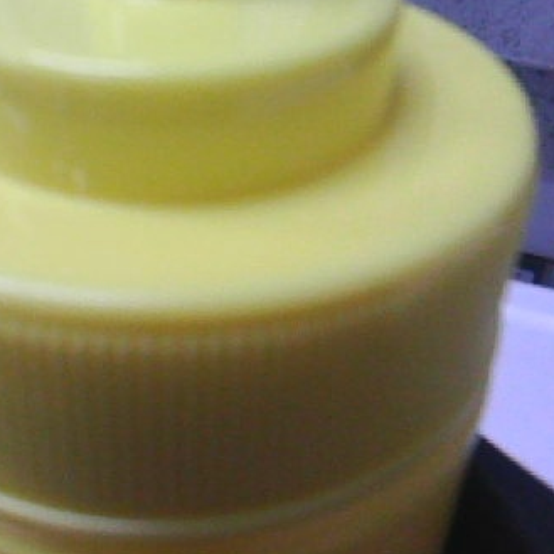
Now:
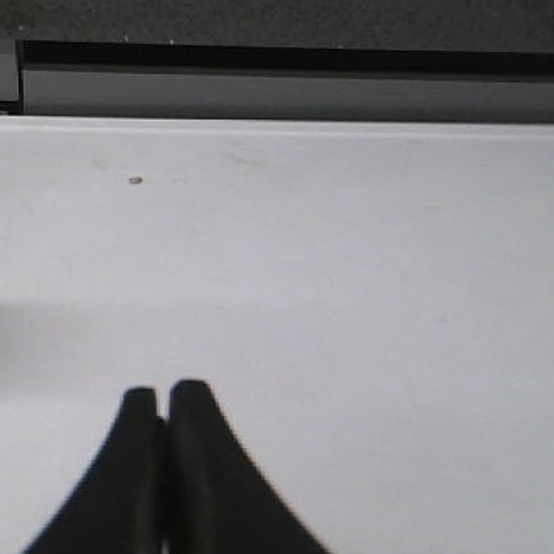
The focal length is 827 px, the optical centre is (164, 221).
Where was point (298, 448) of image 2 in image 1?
out of view
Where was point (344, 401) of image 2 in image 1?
out of view
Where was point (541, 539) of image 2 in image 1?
out of view
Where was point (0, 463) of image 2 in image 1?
out of view
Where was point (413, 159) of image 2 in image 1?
out of view
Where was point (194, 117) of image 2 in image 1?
out of view
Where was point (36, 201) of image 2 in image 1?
out of view
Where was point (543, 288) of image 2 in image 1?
out of view
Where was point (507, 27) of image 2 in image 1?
out of view
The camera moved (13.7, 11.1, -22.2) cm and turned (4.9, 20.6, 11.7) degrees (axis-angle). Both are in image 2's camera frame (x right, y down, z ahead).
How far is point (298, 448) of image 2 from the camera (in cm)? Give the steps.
Same point in image 1: out of view, so can't triangulate
Depth by eye ≈ 32.3 cm
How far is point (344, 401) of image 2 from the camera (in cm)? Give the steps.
Same point in image 1: out of view, so can't triangulate
Depth by eye ≈ 34.6 cm
